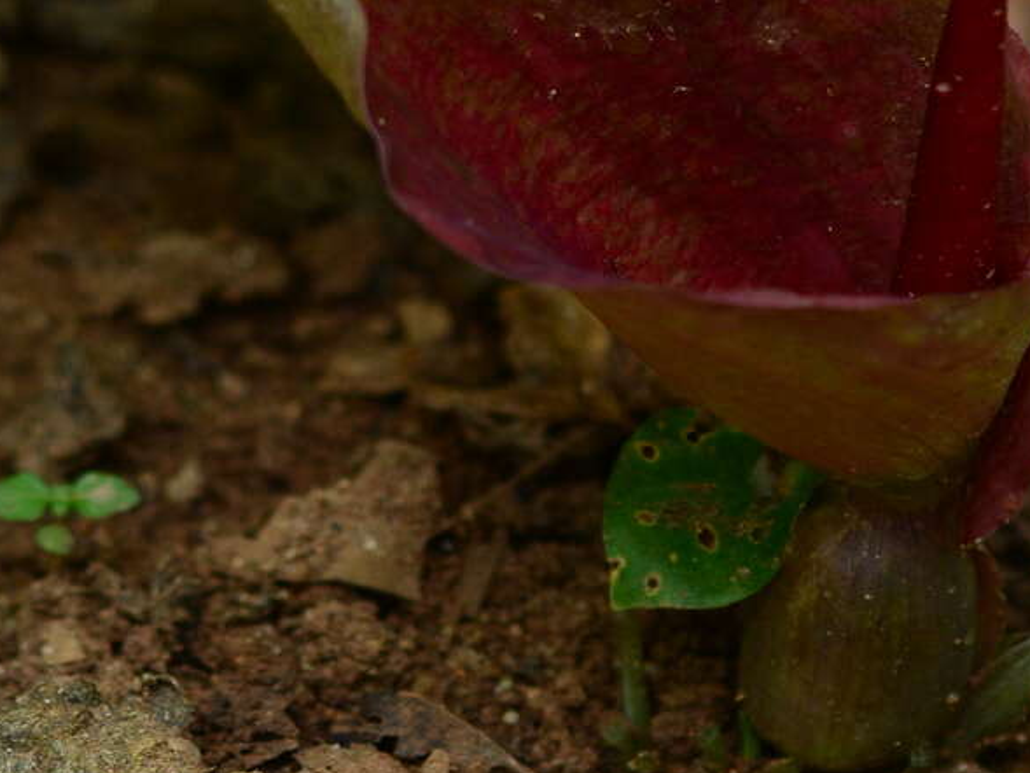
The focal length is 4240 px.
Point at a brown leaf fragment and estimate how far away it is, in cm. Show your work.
Location: (354, 529)
Edge pixels: (235, 571), (436, 495)
Span in pixels = sqrt((436 - 235)^2 + (571 - 495)^2) = 215 px
Real span: about 2.0 cm
Distance = focal length * real span / span in pixels = 4240 * 2.0 / 215 = 39.4 cm
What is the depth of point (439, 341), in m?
0.42
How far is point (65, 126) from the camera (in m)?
0.44
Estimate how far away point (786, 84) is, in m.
0.36
